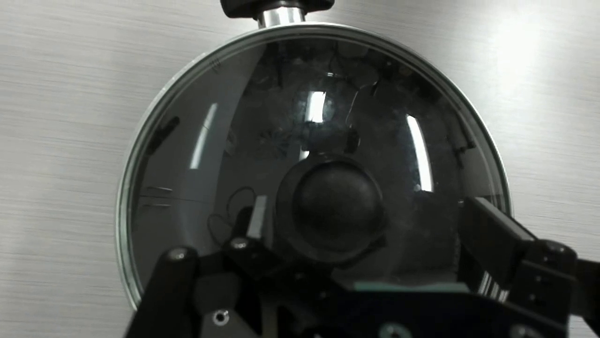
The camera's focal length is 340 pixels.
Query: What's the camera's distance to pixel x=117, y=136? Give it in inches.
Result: 12.4 inches from the camera.
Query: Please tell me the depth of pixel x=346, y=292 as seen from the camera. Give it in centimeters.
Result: 8.7 centimeters.
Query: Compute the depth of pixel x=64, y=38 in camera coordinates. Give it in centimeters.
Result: 31.8 centimeters.
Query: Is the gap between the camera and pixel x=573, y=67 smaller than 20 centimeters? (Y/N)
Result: N
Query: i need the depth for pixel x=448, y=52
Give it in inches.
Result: It's roughly 14.2 inches from the lens.
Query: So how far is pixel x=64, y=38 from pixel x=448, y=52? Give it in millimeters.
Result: Close to 376 millimeters.
